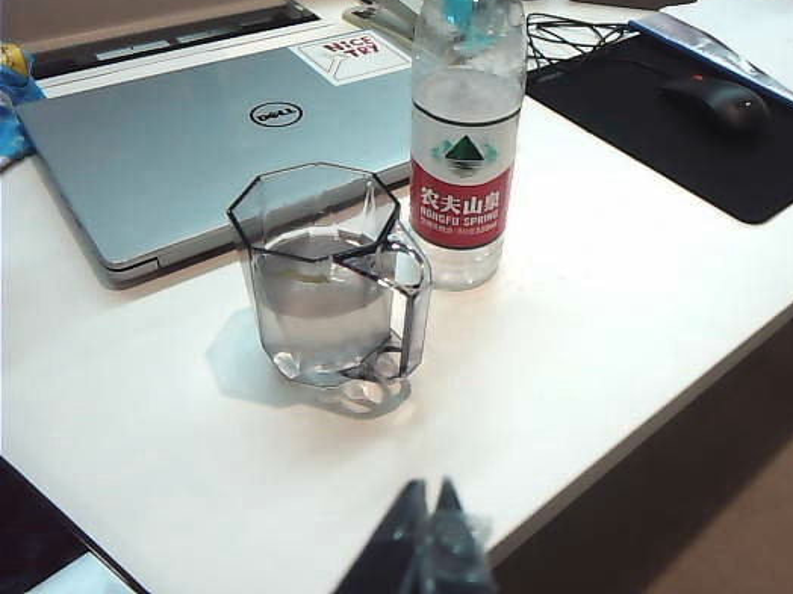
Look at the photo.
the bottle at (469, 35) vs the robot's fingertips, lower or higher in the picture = higher
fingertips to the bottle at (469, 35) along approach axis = 28cm
